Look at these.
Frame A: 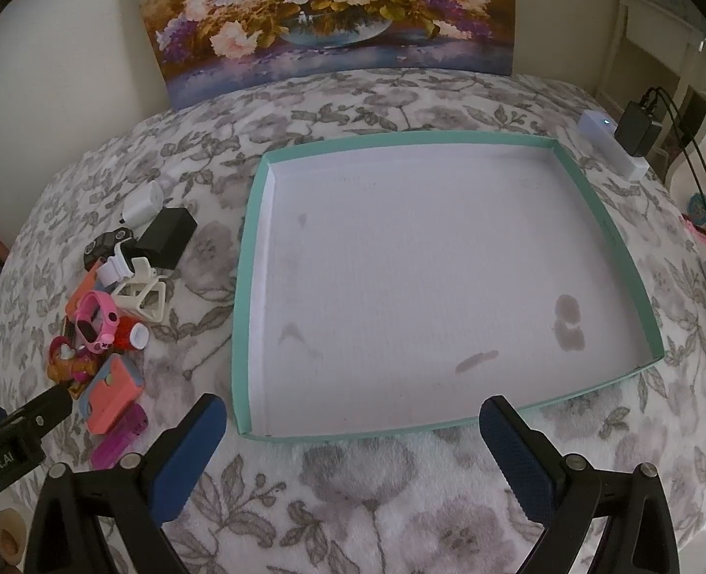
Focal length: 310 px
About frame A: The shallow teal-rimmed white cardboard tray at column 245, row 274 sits 193 millimeters from the camera.
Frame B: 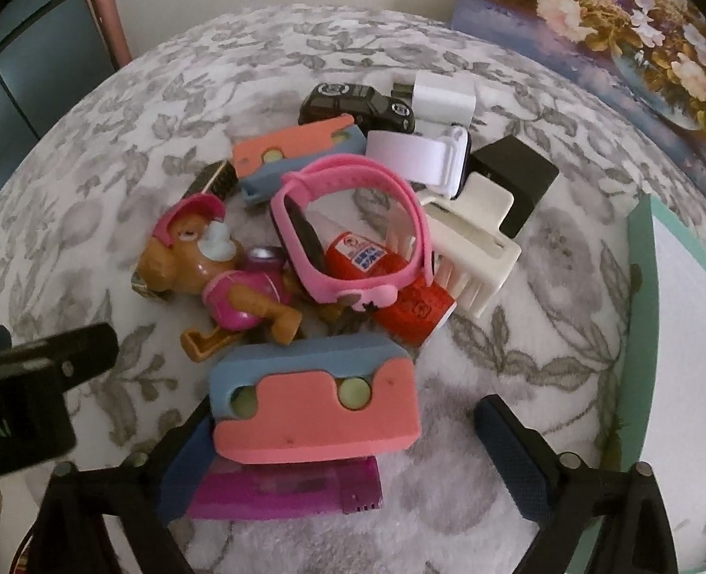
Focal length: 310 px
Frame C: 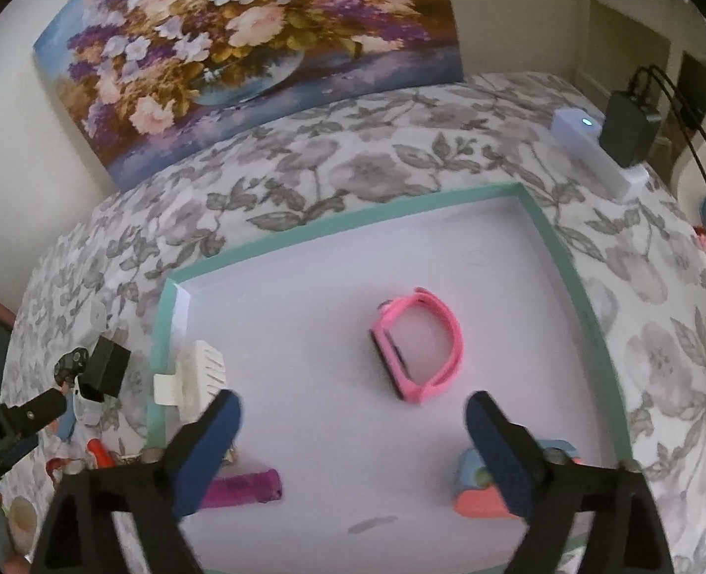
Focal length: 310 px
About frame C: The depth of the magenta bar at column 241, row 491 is 147 millimeters.
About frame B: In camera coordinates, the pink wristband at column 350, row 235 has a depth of 121 millimeters.
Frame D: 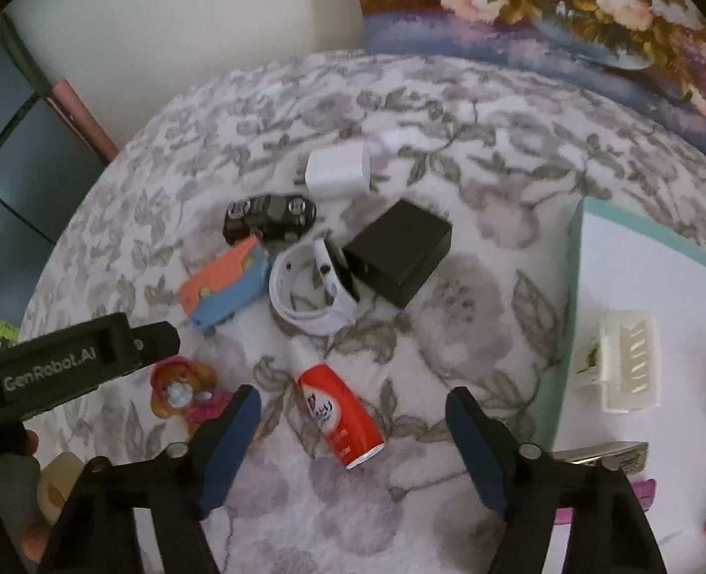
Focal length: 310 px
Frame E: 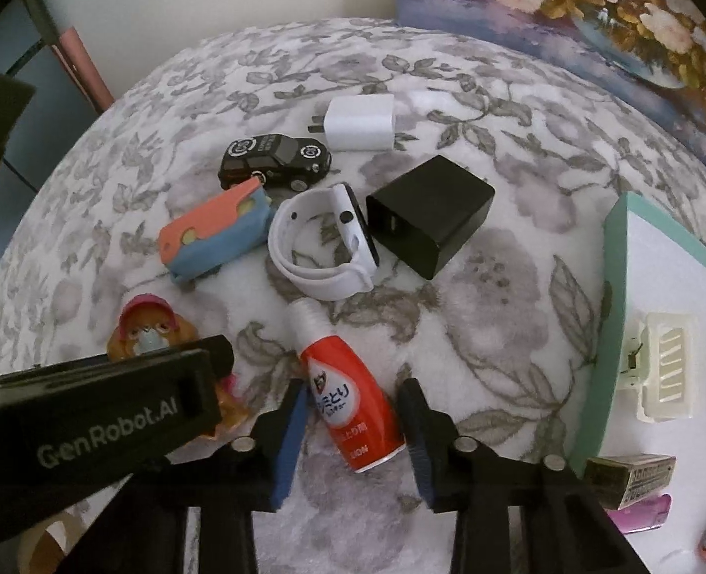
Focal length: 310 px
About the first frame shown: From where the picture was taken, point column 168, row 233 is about 226 millimeters away.
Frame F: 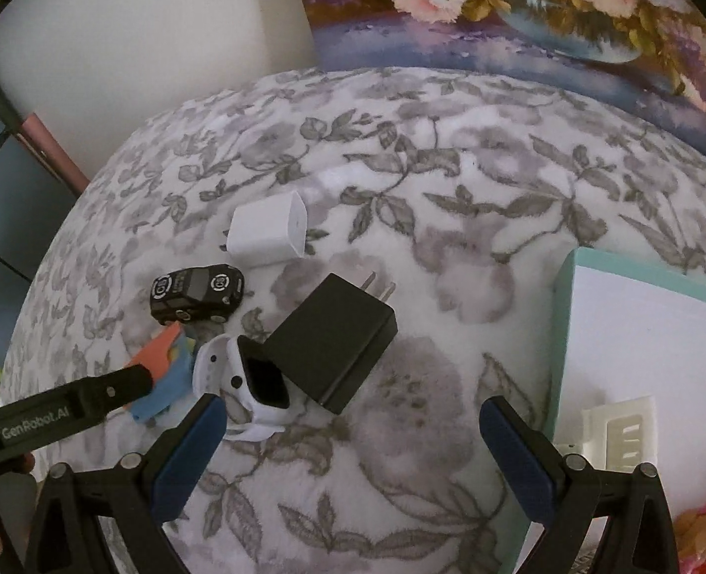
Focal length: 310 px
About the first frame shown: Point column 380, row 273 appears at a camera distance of 210 millimeters.
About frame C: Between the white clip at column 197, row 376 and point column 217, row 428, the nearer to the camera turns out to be point column 217, row 428.
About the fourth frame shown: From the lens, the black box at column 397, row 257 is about 155 millimeters away.
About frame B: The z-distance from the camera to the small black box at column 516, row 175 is 124 millimeters.
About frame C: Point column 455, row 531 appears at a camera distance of 120 millimeters.
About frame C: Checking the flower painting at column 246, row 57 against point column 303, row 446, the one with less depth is point column 303, row 446.
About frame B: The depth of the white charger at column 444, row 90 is 165 millimeters.
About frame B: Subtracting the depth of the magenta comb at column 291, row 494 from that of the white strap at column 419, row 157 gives 29 millimeters.
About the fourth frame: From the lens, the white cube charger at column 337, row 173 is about 203 millimeters away.
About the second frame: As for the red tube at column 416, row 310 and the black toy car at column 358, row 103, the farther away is the black toy car.
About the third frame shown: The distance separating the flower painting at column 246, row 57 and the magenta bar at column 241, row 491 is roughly 454 millimeters.
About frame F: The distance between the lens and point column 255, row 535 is 111 millimeters.
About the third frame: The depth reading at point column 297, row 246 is 221 millimeters.
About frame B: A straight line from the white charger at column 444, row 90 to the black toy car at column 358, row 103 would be 61 millimeters long.
